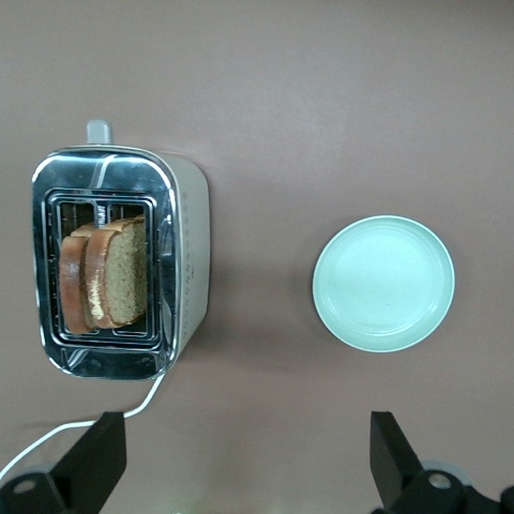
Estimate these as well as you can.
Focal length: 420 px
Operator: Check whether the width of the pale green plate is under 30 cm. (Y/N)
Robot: Y
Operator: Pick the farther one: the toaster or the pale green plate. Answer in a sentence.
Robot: The pale green plate is deeper.
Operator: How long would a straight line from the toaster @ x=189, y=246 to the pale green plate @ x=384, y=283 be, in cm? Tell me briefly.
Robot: About 29.3 cm.
